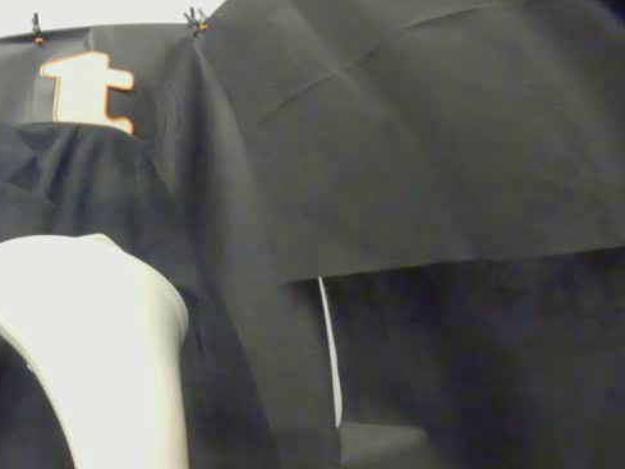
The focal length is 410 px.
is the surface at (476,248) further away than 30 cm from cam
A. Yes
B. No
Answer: A.
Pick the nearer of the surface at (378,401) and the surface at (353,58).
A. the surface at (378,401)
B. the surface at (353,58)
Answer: B.
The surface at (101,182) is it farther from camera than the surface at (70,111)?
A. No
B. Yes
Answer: A.
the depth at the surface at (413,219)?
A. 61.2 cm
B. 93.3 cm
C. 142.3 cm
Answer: A.
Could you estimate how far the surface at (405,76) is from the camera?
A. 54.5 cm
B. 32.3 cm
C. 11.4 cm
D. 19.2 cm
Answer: A.
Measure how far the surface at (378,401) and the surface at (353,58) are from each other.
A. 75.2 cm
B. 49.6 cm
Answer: A.
